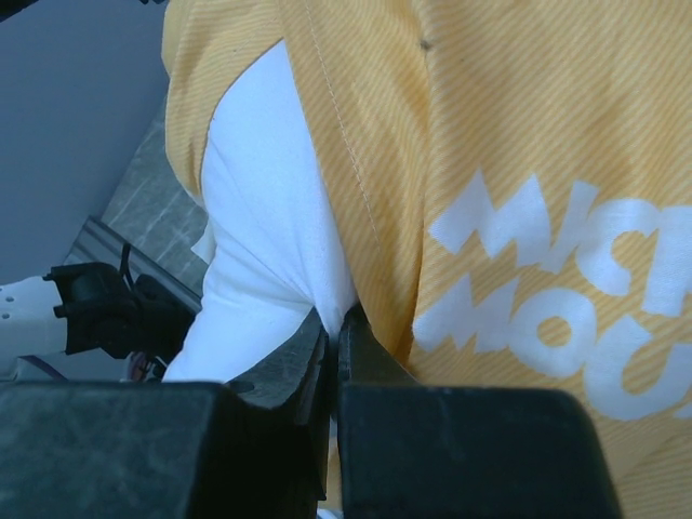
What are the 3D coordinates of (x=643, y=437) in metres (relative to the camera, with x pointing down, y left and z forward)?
(0.060, -0.097, 0.140)

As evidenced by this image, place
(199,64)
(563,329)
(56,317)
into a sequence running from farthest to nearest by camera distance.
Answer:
(56,317) > (199,64) > (563,329)

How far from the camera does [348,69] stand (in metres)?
0.13

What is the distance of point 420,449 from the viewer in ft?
0.10

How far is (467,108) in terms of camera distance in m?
0.12

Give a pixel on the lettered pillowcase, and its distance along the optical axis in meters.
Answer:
(519, 130), 0.120 meters

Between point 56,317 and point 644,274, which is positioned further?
point 56,317

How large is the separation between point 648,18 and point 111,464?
0.499ft

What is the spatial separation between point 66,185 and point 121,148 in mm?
99

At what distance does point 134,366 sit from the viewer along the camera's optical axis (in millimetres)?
536

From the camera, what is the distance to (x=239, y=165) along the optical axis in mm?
152

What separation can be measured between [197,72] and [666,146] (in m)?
0.17

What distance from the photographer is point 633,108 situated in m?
0.12

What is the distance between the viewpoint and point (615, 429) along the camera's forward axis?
138mm

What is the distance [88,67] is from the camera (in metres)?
0.60

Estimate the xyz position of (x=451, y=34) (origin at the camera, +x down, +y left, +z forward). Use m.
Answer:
(-0.063, -0.027, 0.118)

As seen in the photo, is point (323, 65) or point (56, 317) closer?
point (323, 65)

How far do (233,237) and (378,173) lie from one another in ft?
0.22
